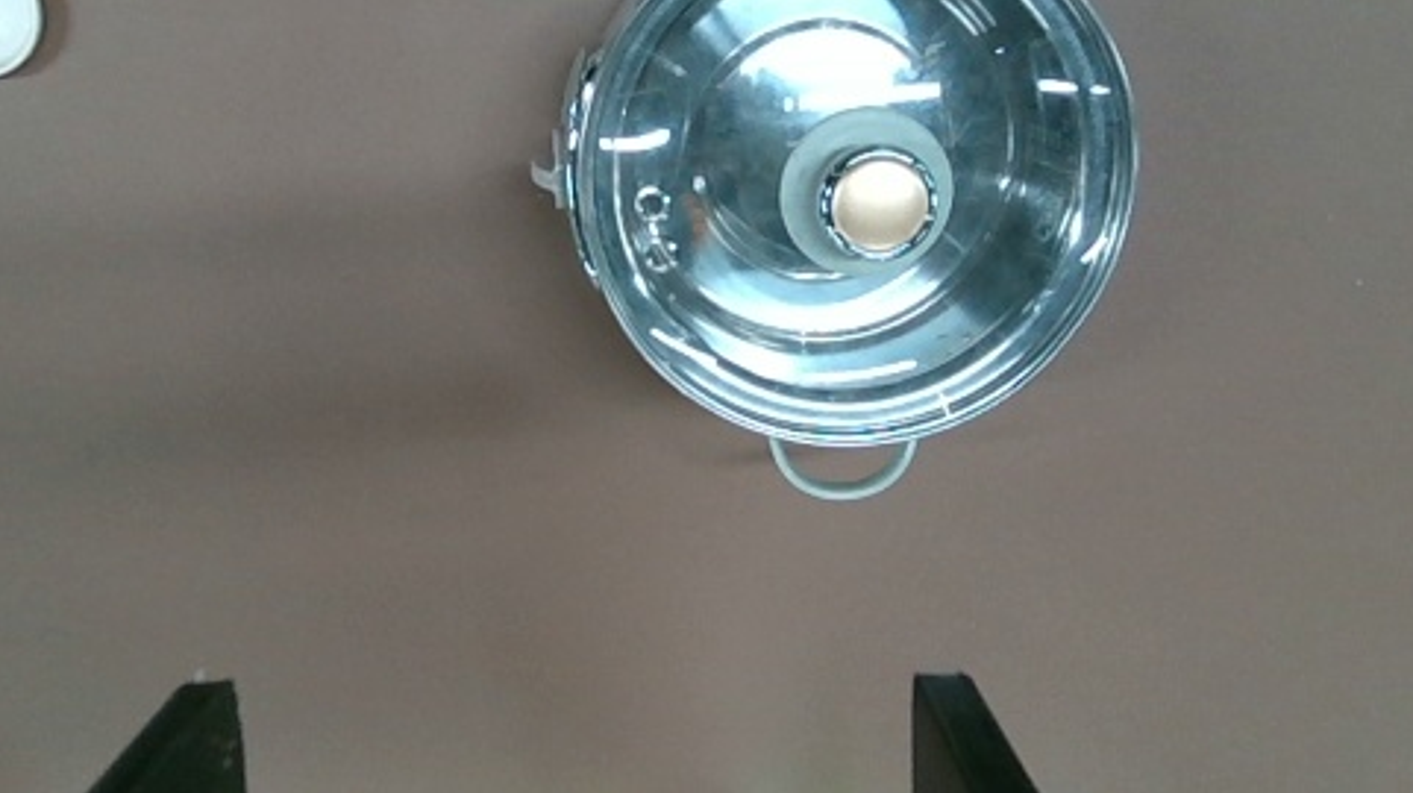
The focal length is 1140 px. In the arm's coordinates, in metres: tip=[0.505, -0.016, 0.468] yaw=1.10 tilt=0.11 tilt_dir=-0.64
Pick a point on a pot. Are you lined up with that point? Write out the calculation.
Pot: pixel (838, 174)
Going straight down, the gripper lands at: (634, 243)
Error right in the image ≈ 0.082 m
Error up in the image ≈ 0.037 m
Image right, in the arm's axes = (cos(yaw), sin(yaw)) = (cos(1.10), sin(1.10)) = (0.454, 0.891)
Image up, in the arm's axes = (-sin(yaw), cos(yaw)) = (-0.891, 0.454)
Move = error right · image right + error up · image up = 0.082 · (0.454, 0.891) + 0.037 · (-0.891, 0.454) = (0.004, 0.090) m
Target = tip + move = (0.505, -0.016) + (0.004, 0.090) = (0.509, 0.074) m
Length of the move = √(0.004² + 0.090²) = 0.090 m
Lined up (within 0.02 m)? 0.090 ≥ 0.02, so no
